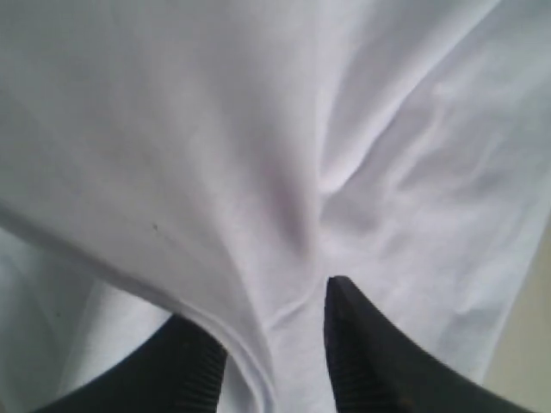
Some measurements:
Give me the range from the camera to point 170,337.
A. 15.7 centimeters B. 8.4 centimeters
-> B.
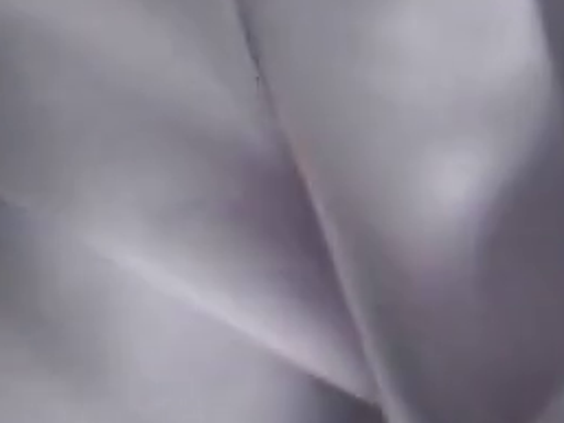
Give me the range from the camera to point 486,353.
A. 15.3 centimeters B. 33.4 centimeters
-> A.
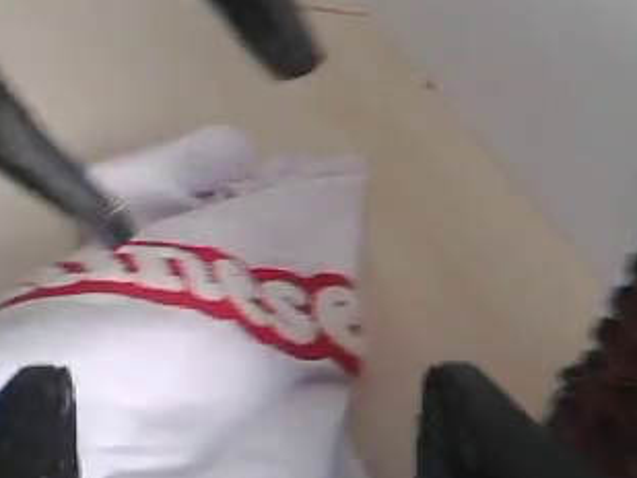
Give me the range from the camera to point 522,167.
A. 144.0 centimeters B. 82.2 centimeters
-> B.
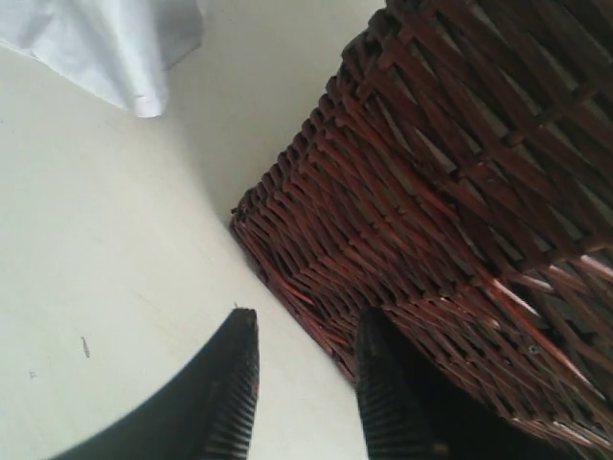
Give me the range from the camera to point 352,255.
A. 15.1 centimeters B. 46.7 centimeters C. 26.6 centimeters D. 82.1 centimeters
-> C.
